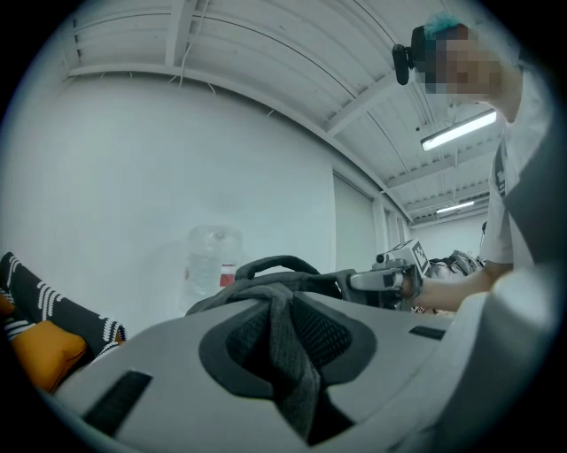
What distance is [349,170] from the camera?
1.97 m

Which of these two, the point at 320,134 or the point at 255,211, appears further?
the point at 320,134

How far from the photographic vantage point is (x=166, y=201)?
66.8cm

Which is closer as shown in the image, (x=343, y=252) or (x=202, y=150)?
(x=202, y=150)

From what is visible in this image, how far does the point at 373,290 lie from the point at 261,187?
100.2 centimetres

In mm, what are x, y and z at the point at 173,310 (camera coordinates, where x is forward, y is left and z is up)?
(557, 623, -487)

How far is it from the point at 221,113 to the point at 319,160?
1.22m

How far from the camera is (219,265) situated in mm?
510

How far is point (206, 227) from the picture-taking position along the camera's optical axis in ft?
1.74

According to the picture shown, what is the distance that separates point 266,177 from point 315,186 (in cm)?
59.0

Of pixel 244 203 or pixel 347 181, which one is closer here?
pixel 244 203

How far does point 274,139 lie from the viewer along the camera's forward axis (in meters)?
1.23

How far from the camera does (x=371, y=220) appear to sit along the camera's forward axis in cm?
248.2

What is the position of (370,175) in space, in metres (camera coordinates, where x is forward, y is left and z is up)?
(2.122, -1.619, 0.926)

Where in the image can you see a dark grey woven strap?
[289,353]

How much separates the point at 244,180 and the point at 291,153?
0.65 metres

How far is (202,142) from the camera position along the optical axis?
2.777ft

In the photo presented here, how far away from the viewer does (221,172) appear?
2.904ft
